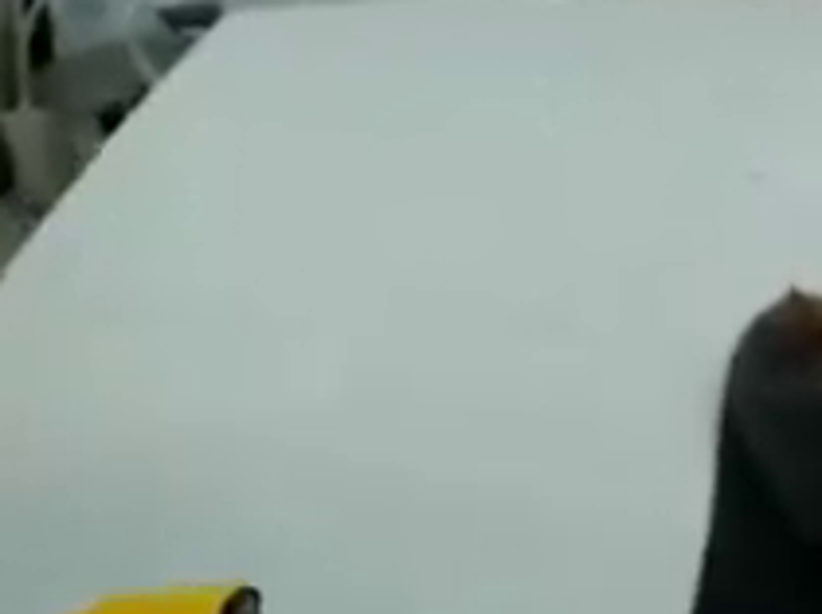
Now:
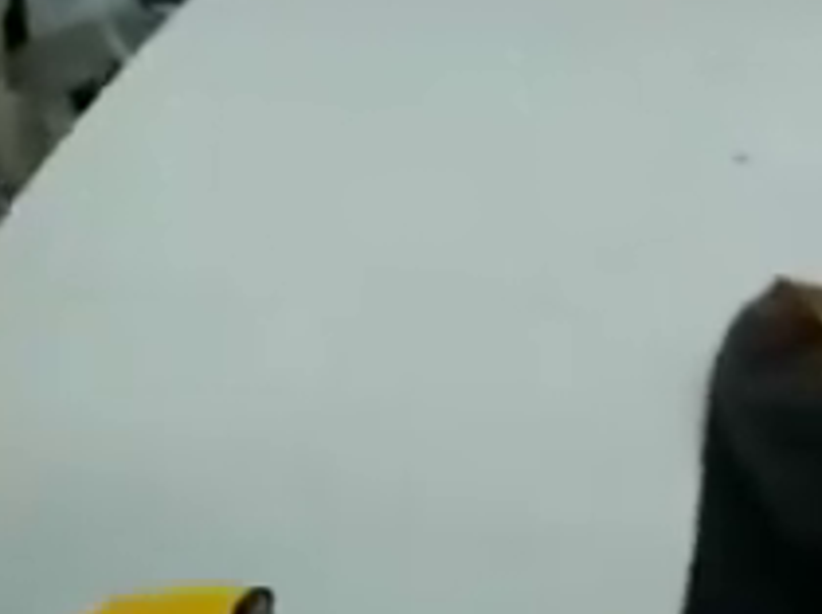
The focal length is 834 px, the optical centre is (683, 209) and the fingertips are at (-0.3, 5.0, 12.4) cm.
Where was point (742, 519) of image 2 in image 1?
[758, 519]
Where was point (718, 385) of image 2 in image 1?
[733, 386]
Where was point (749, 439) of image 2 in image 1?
[764, 440]
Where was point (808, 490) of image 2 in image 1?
[820, 489]
